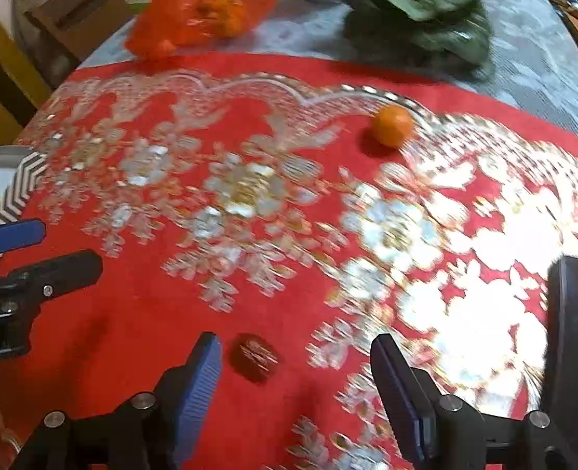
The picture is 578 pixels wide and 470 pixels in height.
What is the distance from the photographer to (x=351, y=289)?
0.183 m

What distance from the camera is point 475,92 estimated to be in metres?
0.243

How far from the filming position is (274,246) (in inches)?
8.03

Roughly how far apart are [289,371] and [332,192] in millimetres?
119

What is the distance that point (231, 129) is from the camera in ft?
0.859

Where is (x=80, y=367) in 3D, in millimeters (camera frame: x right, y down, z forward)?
(-159, 97, 188)

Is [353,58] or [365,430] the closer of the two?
[365,430]

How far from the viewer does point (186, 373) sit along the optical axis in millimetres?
89

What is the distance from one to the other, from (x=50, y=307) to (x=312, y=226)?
0.766ft

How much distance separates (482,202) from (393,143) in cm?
7.6

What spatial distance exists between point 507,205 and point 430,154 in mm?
69

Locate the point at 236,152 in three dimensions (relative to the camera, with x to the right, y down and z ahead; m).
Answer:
(-0.042, -0.066, 0.247)

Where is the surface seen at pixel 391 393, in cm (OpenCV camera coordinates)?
(3.2, 4.9, 8.7)

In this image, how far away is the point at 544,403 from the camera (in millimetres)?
125

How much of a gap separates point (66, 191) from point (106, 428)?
29.9 centimetres

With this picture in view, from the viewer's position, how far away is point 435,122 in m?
0.231

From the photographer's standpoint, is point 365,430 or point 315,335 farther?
point 315,335

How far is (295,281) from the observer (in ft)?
0.627

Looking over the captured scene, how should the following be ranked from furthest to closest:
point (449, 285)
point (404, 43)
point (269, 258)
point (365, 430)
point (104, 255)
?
point (404, 43), point (104, 255), point (269, 258), point (449, 285), point (365, 430)

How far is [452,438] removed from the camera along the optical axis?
0.057 m

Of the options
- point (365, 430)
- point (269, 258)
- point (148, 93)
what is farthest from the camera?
point (148, 93)

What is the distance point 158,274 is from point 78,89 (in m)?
0.403

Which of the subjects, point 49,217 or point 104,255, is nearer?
point 104,255
